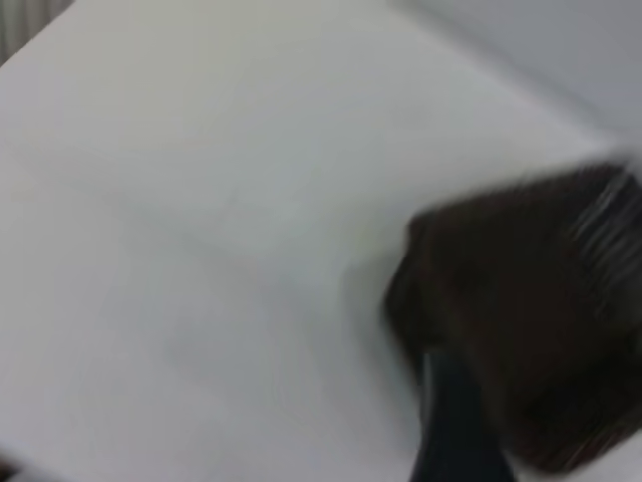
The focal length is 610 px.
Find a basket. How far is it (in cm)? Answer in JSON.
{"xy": [533, 302], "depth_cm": 57.6}
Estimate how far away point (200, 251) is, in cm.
48.8
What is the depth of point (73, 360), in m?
0.413
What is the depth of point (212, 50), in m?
0.596
